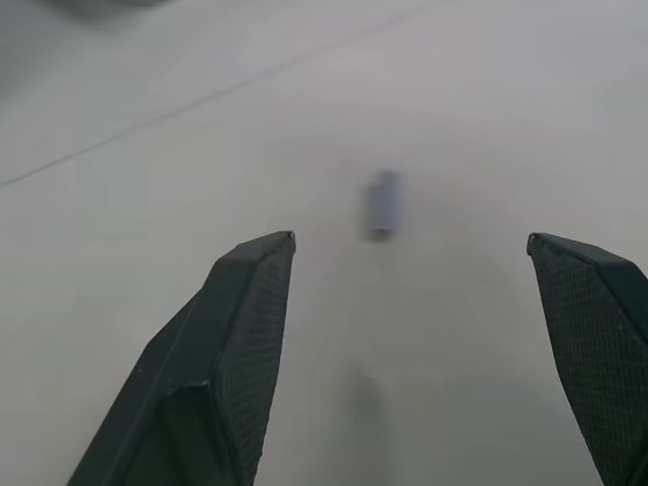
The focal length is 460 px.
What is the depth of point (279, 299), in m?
0.09
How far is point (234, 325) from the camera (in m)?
0.07
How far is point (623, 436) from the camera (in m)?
0.07
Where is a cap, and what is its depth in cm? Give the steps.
Position in the image: (382, 203)
Opposite edges: (369, 205), (398, 205)
Size in pixels = 398 - 369 = 29 px
Actual size ≈ 1.2 cm
Depth = focal length · actual size / size in pixels = 460 · 1.2 / 29 = 19.0 cm
